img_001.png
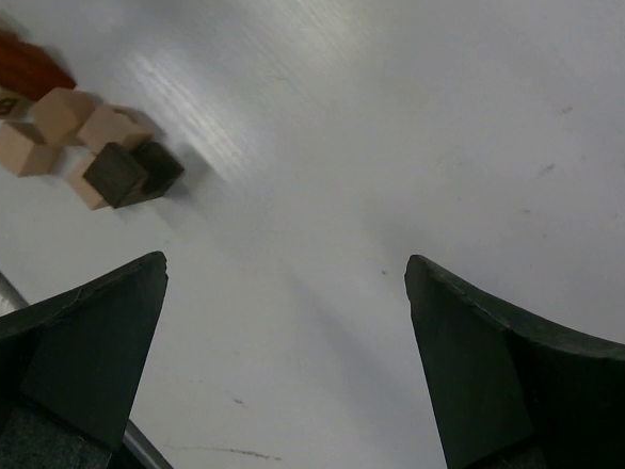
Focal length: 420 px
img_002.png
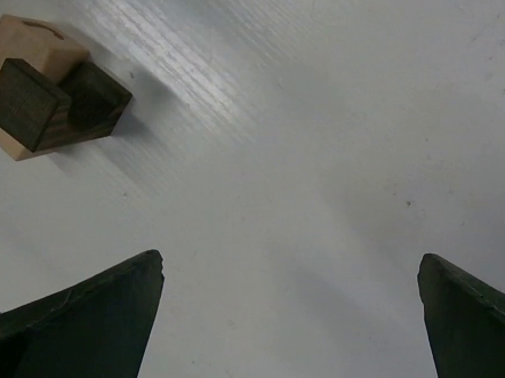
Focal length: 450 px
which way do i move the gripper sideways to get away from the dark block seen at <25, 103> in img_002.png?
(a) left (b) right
(b)
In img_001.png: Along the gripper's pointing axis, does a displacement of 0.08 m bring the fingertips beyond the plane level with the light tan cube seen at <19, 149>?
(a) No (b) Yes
(a)
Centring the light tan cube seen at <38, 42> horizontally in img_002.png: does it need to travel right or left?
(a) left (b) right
(b)
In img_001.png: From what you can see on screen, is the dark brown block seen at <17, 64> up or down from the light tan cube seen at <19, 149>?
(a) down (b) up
(b)
